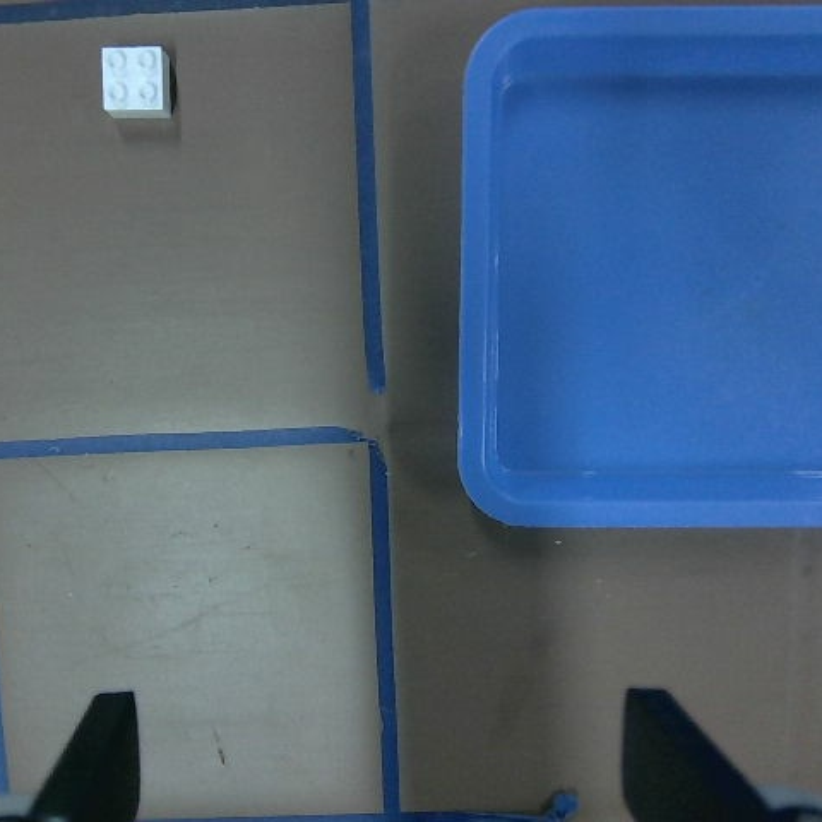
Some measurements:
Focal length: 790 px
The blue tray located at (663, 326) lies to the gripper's right.
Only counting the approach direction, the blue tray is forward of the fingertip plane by 30 cm.
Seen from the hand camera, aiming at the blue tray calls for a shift up.
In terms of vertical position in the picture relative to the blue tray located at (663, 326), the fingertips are further down.
